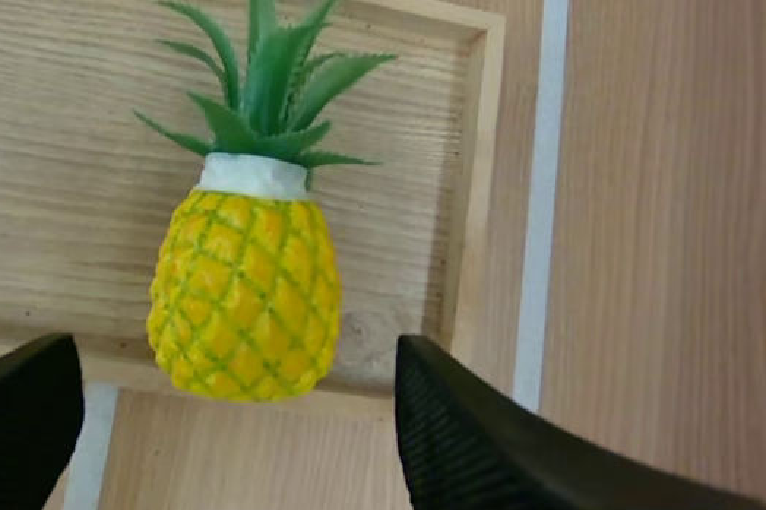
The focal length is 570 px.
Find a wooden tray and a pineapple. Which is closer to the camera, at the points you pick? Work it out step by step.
Wooden tray: pixel (3, 198), depth ≈ 20.1 cm
Pineapple: pixel (244, 319), depth ≈ 15.2 cm
Compare the depths: 15.2 < 20.1
Closer: pineapple
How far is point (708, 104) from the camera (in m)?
0.26
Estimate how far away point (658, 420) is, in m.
0.24
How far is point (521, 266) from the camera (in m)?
0.24
